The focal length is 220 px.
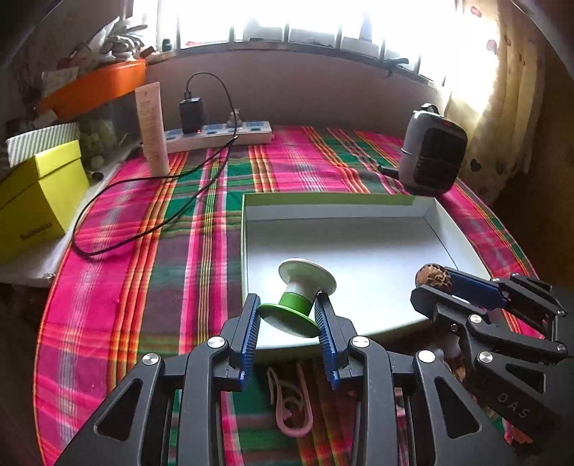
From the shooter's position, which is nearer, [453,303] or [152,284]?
[453,303]

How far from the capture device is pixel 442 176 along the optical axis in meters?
0.284

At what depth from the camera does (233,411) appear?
0.366 feet

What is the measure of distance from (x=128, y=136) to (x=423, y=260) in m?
0.624

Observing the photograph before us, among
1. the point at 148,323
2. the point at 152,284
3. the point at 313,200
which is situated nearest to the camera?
the point at 148,323

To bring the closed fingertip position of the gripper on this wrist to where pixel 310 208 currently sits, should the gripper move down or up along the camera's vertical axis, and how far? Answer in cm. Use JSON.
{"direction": "up", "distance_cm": 7.1}

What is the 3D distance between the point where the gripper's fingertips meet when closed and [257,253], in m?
0.081

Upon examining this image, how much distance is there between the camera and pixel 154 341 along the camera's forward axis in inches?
5.39

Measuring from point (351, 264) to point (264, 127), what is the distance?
0.321m

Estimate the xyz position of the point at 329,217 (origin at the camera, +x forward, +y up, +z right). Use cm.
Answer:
(24.0, 2.9, 4.6)

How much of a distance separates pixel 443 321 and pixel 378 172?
1.021 ft

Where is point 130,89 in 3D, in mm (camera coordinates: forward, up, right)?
(295, 331, -336)

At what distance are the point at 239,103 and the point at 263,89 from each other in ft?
0.234

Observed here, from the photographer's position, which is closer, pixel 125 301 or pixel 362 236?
pixel 125 301

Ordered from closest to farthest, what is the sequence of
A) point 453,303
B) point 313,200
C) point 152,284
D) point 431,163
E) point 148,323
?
point 453,303 < point 148,323 < point 152,284 < point 313,200 < point 431,163

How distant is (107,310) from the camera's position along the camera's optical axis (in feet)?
0.473

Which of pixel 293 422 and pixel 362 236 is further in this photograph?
pixel 362 236

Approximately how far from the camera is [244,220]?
0.631ft

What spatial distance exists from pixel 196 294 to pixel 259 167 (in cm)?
21.3

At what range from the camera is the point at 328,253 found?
8.20 inches

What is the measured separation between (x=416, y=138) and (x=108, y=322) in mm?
428

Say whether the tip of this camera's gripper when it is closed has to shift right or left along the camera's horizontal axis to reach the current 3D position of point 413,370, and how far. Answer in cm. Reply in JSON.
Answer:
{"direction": "right", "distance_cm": 4.6}

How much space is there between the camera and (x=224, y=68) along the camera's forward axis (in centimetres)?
40.2

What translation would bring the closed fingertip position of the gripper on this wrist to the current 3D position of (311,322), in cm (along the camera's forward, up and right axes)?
(-3.6, -0.1, 1.1)

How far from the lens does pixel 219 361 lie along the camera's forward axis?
0.071 metres

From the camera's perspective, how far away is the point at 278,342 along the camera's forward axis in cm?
14.7

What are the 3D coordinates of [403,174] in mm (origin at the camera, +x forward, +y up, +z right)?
(304, 110, 185)
